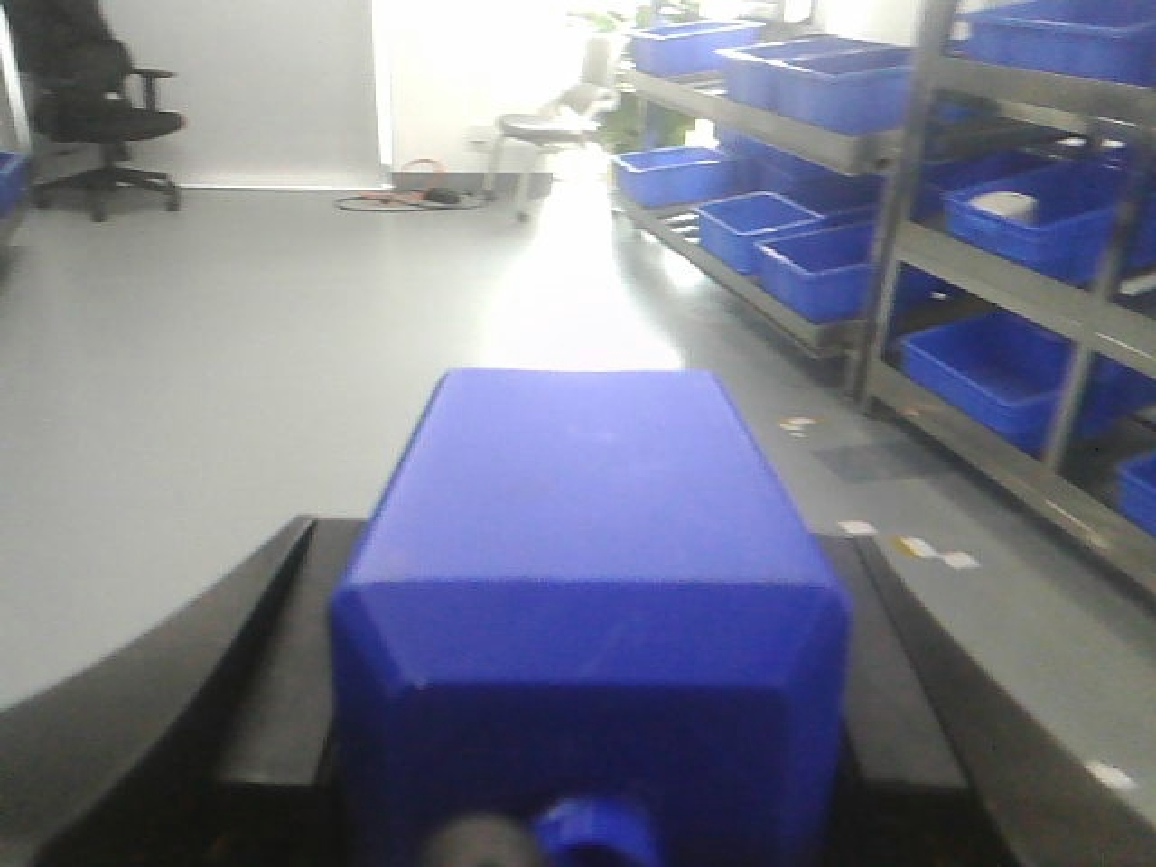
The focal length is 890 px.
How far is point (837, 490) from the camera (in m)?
2.061
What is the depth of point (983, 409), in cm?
198.5
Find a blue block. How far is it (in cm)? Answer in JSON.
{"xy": [591, 604], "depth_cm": 7.4}
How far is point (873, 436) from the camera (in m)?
2.307
